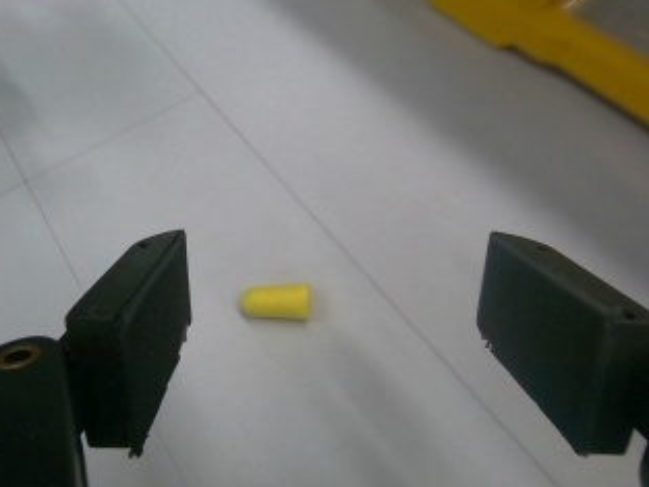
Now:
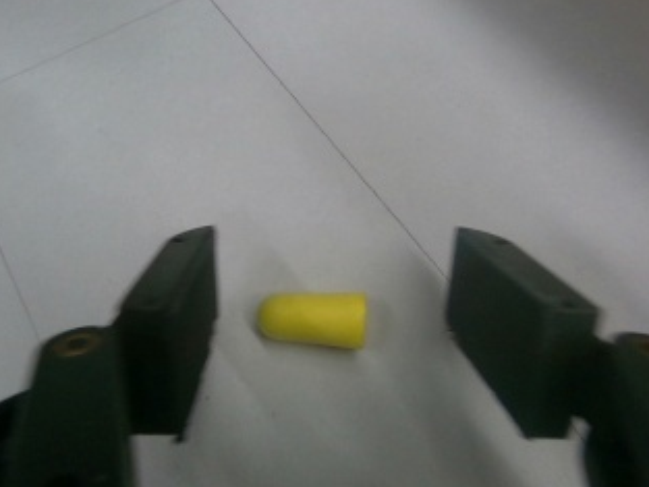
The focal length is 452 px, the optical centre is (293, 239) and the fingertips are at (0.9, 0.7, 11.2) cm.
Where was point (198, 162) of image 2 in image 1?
[200, 207]
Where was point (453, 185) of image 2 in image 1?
[371, 213]
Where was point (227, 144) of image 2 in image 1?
[219, 194]
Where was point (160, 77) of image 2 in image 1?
[174, 153]
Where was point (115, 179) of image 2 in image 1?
[146, 221]
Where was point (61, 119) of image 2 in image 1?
[108, 184]
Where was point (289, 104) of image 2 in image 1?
[261, 166]
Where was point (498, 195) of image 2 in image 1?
[401, 219]
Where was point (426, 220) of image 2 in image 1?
[352, 236]
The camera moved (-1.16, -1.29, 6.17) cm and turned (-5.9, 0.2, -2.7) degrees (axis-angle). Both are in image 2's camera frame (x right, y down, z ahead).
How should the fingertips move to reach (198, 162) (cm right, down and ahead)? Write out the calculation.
In image 1: (200, 207)
Lens distortion: small
Without the rotation = (200, 207) rotated by (5.9, -0.2, 2.7) degrees = (200, 155)
Parallax in y = 155 - 162 = -7 px, too small to triangulate
Depth by eye ~ 13.0 cm
Right of the camera = (x - centre x) * depth / focal length = (198 - 293) * 13.0 / 452 = -2.7 cm
Down from the camera = (y - centre y) * depth / focal length = (162 - 239) * 13.0 / 452 = -2.2 cm
From the fingertips = (right, down, depth) - fingertips = (-2.7, -2.2, 13.0) - (0.9, 0.7, 11.2) = (-3.6, -2.9, 1.8) cm
Would closing now pinch that exact spot? no
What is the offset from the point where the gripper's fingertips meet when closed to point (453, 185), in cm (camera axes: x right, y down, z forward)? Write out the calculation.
In image 1: (371, 213)
Lens distortion: small
Without the rotation = (371, 213) rotated by (5.9, -0.2, 2.7) degrees = (372, 170)
Parallax in x = 372 - 453 = -81 px
Pixels from centre = 372 - 293 = 79 px
Depth = (focal length * move right - pixels from centre * move ahead) / parallax = (452 * (-1.16) - 79 * 6.17) / (-81) = (-524.32 - 487.43) / (-81) = -1011.75 / (-81) = 12.5 cm
Right of the camera = (x - centre x) * depth / focal length = (453 - 293) * 12.5 / 452 = 4.4 cm
Down from the camera = (y - centre y) * depth / focal length = (185 - 239) * 12.5 / 452 = -1.5 cm
From the fingertips = (right, down, depth) - fingertips = (4.4, -1.5, 12.5) - (0.9, 0.7, 11.2) = (3.5, -2.2, 1.3) cm
Would closing now pinch that exact spot? no
